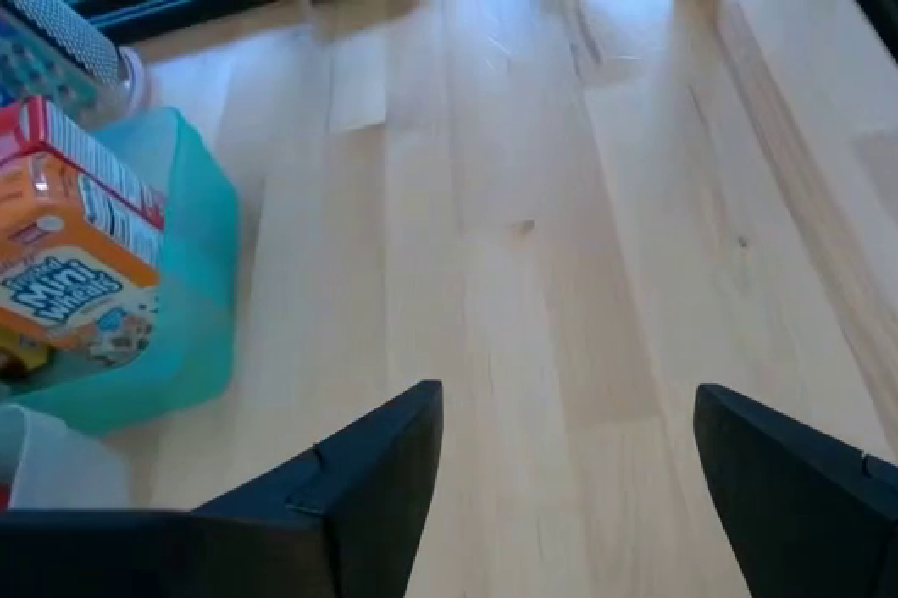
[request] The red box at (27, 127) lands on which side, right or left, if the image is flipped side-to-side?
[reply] right
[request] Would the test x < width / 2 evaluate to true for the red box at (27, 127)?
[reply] yes
